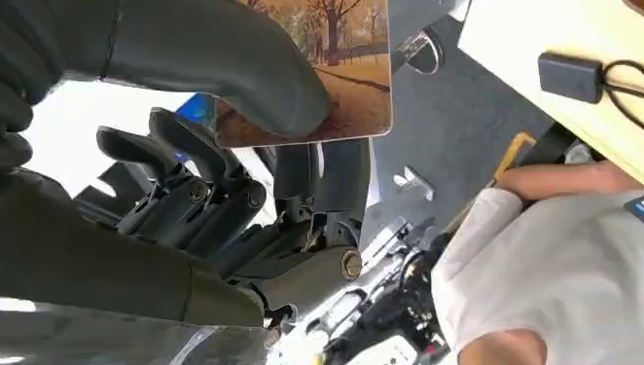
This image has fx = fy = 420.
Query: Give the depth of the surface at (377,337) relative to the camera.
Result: The surface at (377,337) sits about 195.6 cm away.
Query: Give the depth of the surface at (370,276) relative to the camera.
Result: The surface at (370,276) sits about 199.8 cm away.
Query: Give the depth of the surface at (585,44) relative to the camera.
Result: The surface at (585,44) sits about 45.2 cm away.
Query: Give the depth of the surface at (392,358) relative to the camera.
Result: The surface at (392,358) sits about 192.2 cm away.
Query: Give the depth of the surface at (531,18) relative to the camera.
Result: The surface at (531,18) sits about 47.8 cm away.
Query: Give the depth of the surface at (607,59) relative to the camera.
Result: The surface at (607,59) sits about 44.6 cm away.
